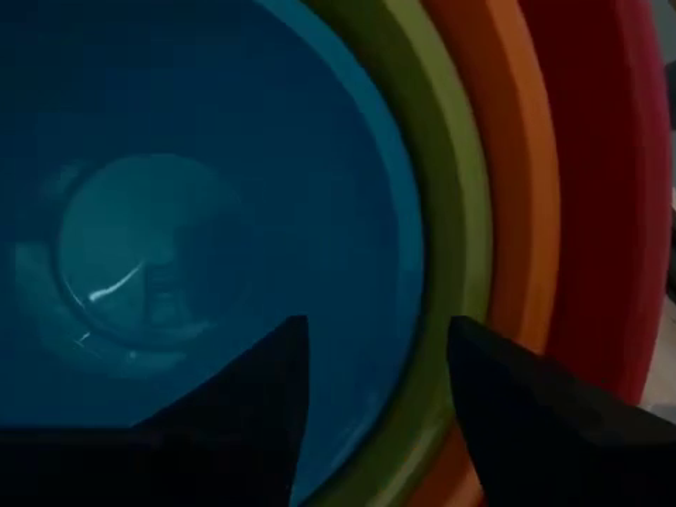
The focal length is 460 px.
the surface at (133, 304) vs the surface at (352, 96) closest: the surface at (352, 96)
the surface at (28, 413) depth from viewpoint: 12.4 cm
depth reading for the surface at (278, 149): 13.0 cm
measured depth of the surface at (102, 189): 14.0 cm
